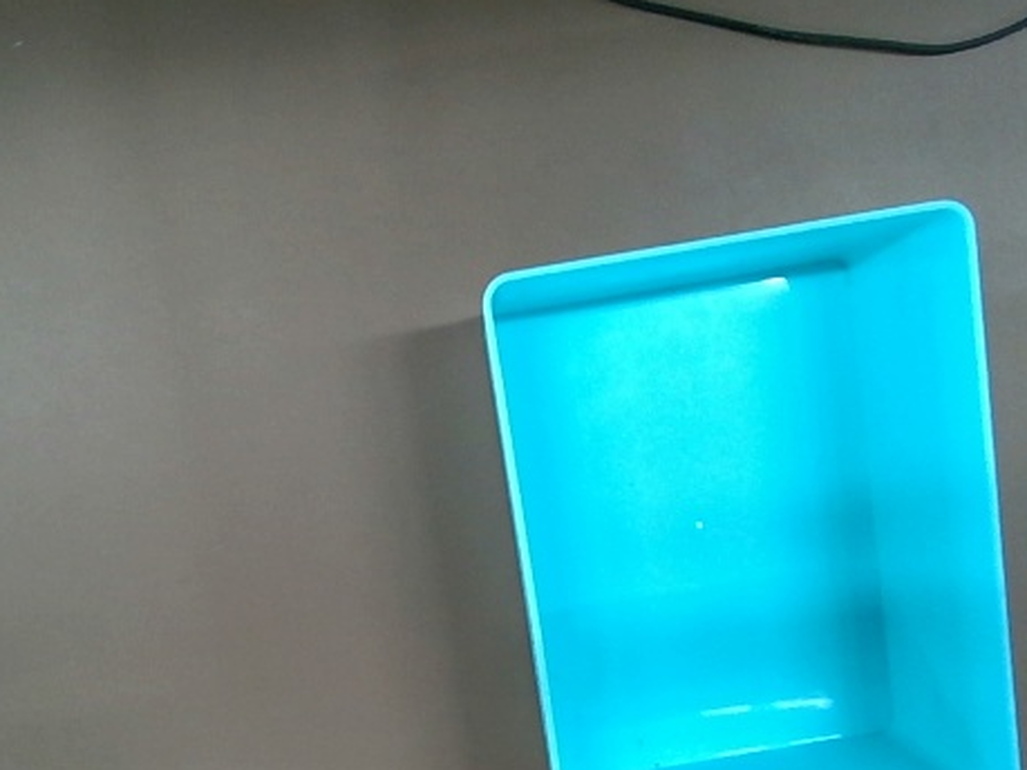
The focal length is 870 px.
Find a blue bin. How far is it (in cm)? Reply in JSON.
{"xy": [743, 419], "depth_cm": 52.6}
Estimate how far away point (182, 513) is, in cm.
53.3
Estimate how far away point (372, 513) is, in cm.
53.3
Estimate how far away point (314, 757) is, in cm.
55.1
